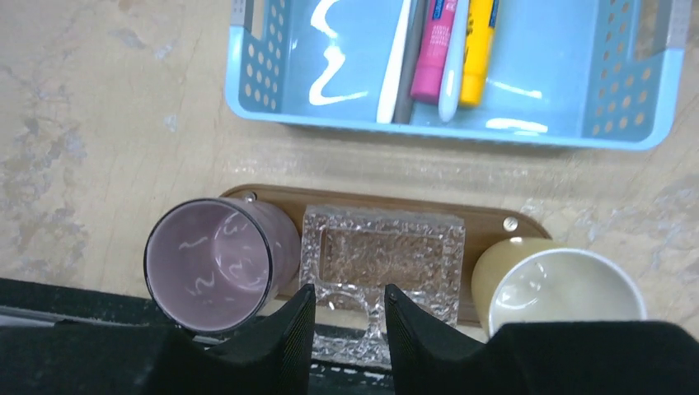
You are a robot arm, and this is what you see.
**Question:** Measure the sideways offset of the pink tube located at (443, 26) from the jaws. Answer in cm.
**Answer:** right: 7.6 centimetres

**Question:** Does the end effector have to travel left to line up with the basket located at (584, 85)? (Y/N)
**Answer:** N

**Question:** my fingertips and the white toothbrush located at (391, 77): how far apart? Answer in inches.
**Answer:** roughly 8.8 inches

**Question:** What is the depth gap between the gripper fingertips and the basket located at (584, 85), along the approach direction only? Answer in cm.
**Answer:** roughly 20.4 centimetres

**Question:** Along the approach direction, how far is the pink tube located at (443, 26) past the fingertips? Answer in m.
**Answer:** roughly 0.223 metres

